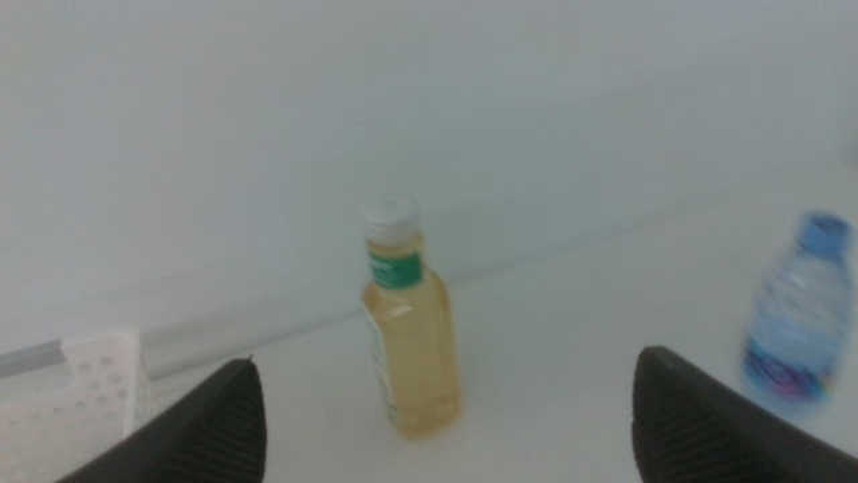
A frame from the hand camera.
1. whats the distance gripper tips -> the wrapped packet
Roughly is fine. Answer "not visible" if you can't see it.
not visible
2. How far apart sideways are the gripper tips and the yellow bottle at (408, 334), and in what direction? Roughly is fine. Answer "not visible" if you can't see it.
Roughly 2 centimeters left.
